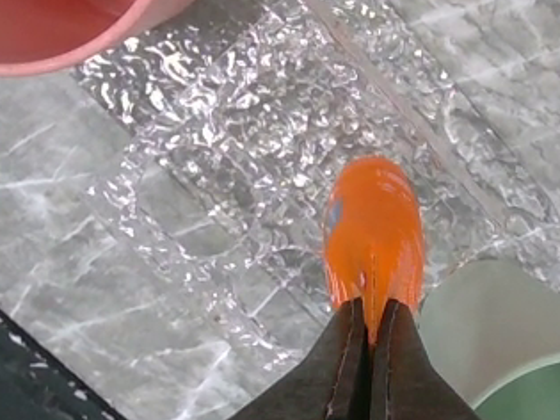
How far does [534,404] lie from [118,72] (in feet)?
0.731

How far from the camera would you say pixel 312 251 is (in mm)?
318

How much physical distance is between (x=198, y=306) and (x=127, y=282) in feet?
0.108

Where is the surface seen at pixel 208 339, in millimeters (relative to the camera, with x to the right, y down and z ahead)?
(-32, 60, 331)

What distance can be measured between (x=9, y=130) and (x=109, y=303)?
0.277 feet

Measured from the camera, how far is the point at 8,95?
0.311 metres

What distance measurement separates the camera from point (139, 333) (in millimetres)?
333

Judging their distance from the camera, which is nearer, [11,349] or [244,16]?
[244,16]

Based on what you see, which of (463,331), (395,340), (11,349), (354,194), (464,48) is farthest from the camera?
(11,349)

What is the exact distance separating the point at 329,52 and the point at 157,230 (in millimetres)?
108

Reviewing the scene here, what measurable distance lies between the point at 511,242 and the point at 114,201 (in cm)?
17.7

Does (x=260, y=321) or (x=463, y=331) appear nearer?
(x=463, y=331)

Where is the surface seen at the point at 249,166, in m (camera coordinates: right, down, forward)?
(-0.012, -0.019, 0.310)

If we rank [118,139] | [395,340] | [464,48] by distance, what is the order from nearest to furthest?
1. [395,340]
2. [464,48]
3. [118,139]

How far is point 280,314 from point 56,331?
10.1 cm

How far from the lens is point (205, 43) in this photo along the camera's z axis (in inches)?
11.77

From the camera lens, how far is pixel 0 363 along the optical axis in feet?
1.116

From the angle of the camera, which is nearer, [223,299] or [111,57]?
[111,57]

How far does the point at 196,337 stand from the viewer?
0.332 m

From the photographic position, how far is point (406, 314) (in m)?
0.132

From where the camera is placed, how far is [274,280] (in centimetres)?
32.2

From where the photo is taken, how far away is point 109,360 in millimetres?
337

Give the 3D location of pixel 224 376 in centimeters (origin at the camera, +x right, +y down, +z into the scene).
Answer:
(-2.5, 7.8, 33.6)
